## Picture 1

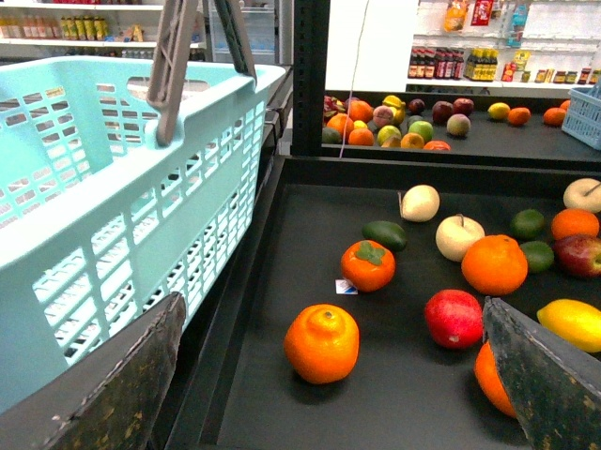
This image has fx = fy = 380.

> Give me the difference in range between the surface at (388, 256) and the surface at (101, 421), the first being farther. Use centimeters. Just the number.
55.9
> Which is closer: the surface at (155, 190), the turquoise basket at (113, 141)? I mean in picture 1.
surface at (155, 190)
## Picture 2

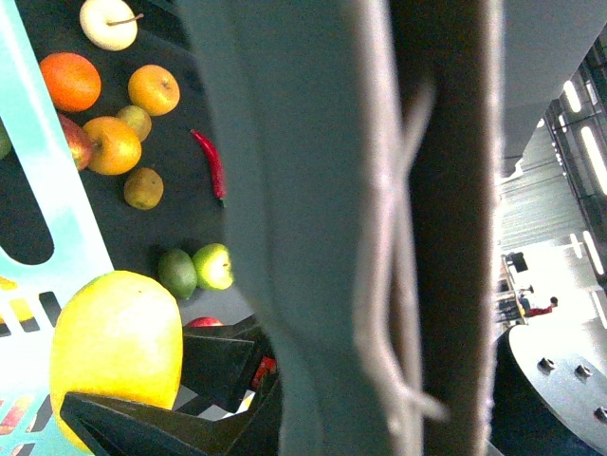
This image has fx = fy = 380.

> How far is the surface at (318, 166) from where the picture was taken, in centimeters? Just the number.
5.4
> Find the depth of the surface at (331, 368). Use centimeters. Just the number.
6.7
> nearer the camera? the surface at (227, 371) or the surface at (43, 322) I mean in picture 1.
surface at (43, 322)
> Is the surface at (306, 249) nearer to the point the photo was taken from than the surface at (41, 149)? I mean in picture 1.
No
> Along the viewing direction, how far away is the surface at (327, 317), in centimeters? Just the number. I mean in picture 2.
6.2
